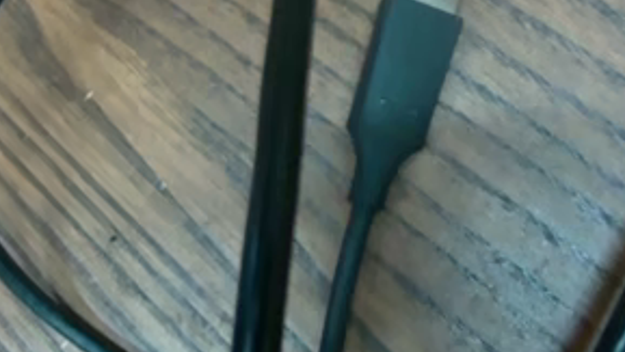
camera depth of pixel [383, 314]: 12.7 cm
pixel [171, 96] depth from viewpoint: 13.7 cm
pixel [617, 348] distance from pixel [383, 314]: 3.9 cm
pixel [617, 348] camera distance: 11.9 cm
pixel [44, 74] z-depth: 14.0 cm
pixel [420, 335] depth: 12.6 cm
Distance (pixel [44, 74], pixel [420, 335]): 9.0 cm
sensor-to-pixel [496, 186] distance: 12.9 cm
